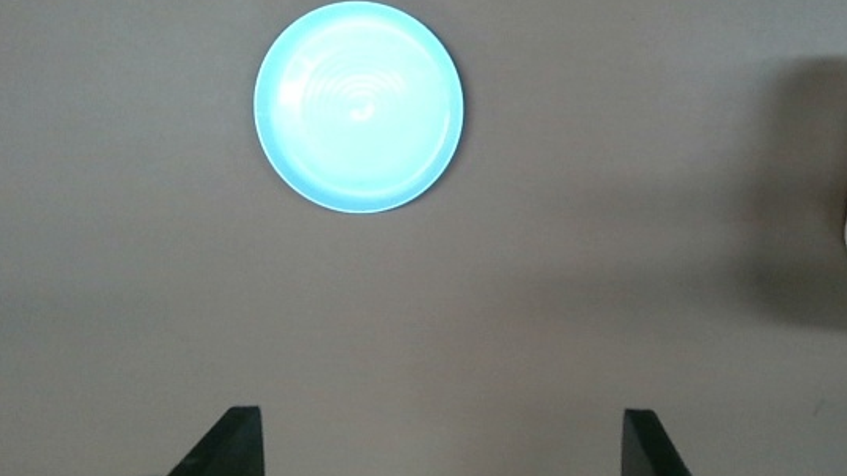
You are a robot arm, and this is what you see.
[request] What is the current distance between the fingertips and the blue plate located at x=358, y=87?
[reply] 17.2 inches
